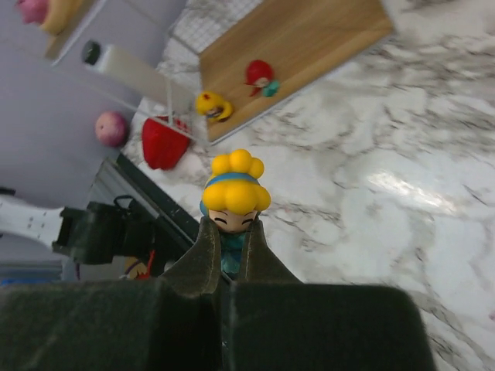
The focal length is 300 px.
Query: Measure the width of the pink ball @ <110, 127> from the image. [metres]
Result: 0.066 m
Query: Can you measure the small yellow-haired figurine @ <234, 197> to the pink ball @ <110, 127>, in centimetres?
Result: 60.4 cm
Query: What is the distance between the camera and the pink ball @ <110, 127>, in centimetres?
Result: 63.6 cm
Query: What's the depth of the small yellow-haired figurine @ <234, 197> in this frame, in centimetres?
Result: 11.9 cm
